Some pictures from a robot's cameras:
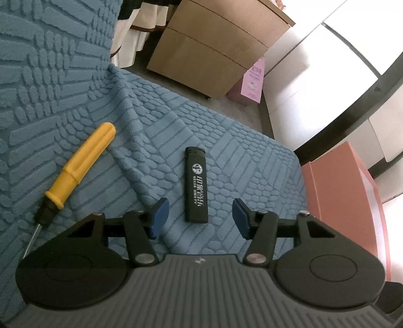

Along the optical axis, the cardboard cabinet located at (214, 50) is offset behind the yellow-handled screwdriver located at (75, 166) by 58.6 cm.
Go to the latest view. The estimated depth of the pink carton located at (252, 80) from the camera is 104.0 cm.
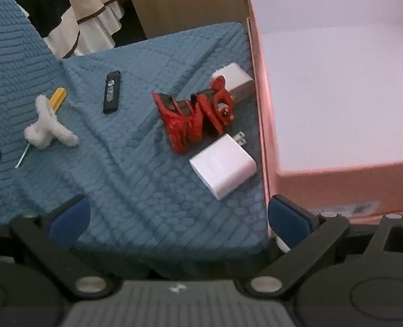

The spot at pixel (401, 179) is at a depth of 18.7 cm.
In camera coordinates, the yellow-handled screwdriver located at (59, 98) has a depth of 47.1 cm.
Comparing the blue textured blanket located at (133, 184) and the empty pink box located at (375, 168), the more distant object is the blue textured blanket.
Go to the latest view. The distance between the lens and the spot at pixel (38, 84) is 48.1 cm.
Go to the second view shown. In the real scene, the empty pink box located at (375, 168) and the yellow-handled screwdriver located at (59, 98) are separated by 48.5 cm, point to point.
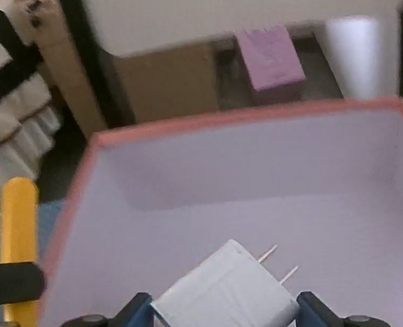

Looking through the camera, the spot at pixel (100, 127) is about 114.7 cm away.
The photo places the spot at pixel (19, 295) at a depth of 15.3 cm.
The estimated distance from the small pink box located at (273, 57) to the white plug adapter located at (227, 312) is 113.3 cm.
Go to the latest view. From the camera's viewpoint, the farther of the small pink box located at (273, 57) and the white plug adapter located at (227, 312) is the small pink box.
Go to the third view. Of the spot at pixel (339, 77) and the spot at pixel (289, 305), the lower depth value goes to the spot at pixel (289, 305).
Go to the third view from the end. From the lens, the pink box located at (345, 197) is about 23.4 cm away.
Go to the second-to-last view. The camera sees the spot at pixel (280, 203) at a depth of 11.7 cm.
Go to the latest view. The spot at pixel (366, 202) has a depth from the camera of 38.9 cm.
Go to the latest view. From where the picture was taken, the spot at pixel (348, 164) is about 38.2 cm away.
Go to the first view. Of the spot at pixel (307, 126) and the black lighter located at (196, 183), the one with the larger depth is the spot at pixel (307, 126).
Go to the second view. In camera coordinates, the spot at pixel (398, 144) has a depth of 30.5 cm.
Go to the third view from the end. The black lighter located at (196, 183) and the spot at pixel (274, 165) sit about 15.9 cm from each other.
